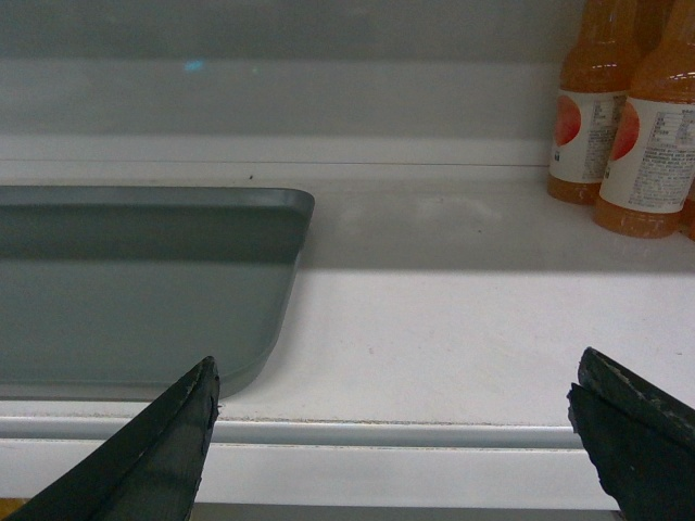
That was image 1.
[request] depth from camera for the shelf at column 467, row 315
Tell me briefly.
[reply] 10 inches or so.
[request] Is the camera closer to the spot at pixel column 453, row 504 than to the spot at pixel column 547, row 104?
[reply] Yes.
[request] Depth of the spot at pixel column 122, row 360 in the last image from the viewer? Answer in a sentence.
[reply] I'd estimate 9 inches.
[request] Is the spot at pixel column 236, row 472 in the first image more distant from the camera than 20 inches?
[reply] No.
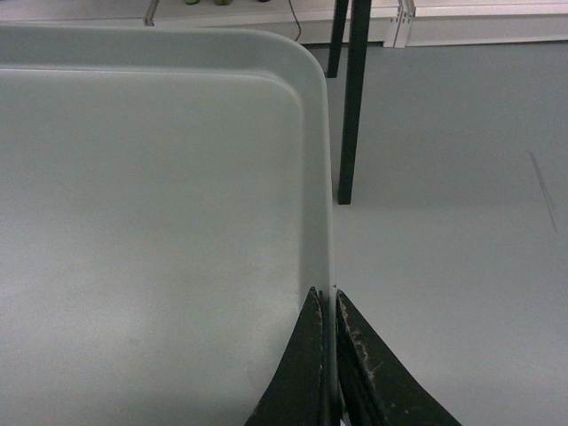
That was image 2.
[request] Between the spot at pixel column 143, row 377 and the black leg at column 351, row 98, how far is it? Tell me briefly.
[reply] 33 inches or so.
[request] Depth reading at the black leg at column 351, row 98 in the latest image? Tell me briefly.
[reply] 33 inches.
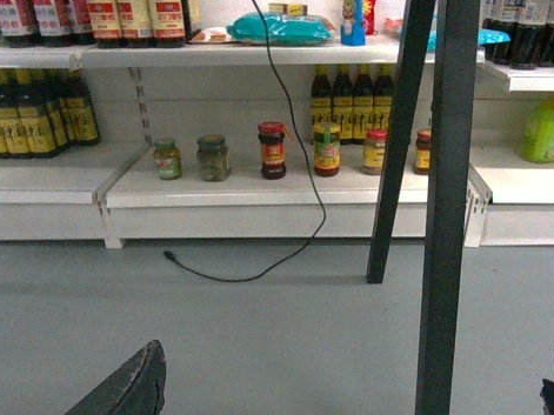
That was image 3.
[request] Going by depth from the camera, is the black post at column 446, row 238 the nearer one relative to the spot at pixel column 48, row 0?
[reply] Yes.
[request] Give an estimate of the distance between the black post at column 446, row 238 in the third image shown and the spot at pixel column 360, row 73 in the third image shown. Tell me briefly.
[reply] Estimated: 38 inches.
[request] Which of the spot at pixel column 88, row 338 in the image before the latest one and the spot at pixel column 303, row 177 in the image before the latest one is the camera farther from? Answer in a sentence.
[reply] My answer is the spot at pixel column 303, row 177 in the image before the latest one.
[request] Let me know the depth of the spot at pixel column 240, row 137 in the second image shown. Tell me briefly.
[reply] Estimated at 6 inches.
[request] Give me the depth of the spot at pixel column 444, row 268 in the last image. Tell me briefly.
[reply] Estimated at 21 inches.
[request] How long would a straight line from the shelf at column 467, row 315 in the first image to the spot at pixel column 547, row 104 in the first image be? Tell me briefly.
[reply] Roughly 12 inches.
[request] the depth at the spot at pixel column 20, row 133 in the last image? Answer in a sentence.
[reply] The depth is 55 inches.
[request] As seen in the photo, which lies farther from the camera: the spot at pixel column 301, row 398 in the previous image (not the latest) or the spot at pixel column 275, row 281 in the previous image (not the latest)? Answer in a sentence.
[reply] The more distant is the spot at pixel column 275, row 281 in the previous image (not the latest).
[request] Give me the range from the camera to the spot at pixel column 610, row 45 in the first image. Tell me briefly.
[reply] Approximately 14 inches.
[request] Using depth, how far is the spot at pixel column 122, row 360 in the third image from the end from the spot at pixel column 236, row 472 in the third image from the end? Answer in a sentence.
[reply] It comes to 4 inches.
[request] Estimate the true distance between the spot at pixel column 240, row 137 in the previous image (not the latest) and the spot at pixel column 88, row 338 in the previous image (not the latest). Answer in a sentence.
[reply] That's roughly 3 inches.
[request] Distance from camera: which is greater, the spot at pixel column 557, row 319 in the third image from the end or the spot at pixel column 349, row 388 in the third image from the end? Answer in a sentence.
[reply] The more distant is the spot at pixel column 557, row 319 in the third image from the end.
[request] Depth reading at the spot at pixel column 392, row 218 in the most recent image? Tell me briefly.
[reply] Close to 37 inches.
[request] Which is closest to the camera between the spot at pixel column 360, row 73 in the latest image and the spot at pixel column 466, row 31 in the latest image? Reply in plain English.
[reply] The spot at pixel column 466, row 31 in the latest image.
